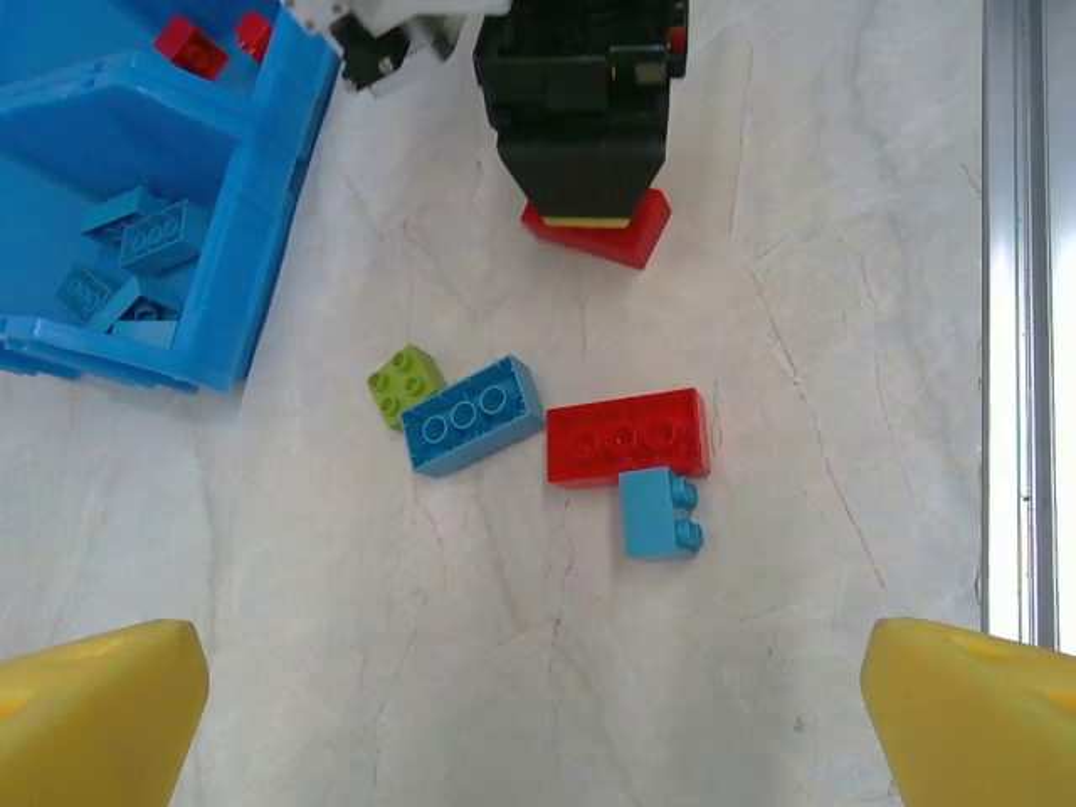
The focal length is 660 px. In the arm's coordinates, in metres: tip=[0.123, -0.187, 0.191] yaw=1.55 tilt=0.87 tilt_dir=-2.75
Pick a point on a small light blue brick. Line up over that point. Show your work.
Small light blue brick: pixel (491, 411)
Where the gripper would land: (740, 634)
Error right in the picture ≈ -0.096 m
Error up in the picture ≈ 0.096 m
Picture right, in the arm's axes = (cos(yaw), sin(yaw)) = (cos(1.55), sin(1.55)) = (0.021, 1.000)
Picture up, in the arm's axes = (-sin(yaw), cos(yaw)) = (-1.000, 0.021)
Move = error right × picture right + error up × picture up = -0.096 × (0.021, 1.000) + 0.096 × (-1.000, 0.021) = (-0.098, -0.094) m
New position = tip + move = (0.123, -0.187) + (-0.098, -0.094) = (0.025, -0.281) m
Length of the move = √((-0.098)² + (-0.094)²) = 0.136 m
Lined up before the move (within 0.02 m)? 0.136 ≥ 0.02, so no
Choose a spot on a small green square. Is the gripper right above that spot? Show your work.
Small green square: pixel (409, 379)
Where the gripper would land: (740, 634)
Error right in the picture ≈ -0.139 m
Error up in the picture ≈ 0.118 m
Picture right, in the arm's axes = (cos(yaw), sin(yaw)) = (cos(1.55), sin(1.55)) = (0.021, 1.000)
Picture up, in the arm's axes = (-sin(yaw), cos(yaw)) = (-1.000, 0.021)
Move = error right × picture right + error up × picture up = -0.139 × (0.021, 1.000) + 0.118 × (-1.000, 0.021) = (-0.121, -0.137) m
New position = tip + move = (0.123, -0.187) + (-0.121, -0.137) = (0.002, -0.324) m
Length of the move = √((-0.121)² + (-0.137)²) = 0.183 m
Lined up (within 0.02 m)? 0.183 ≥ 0.02, so no
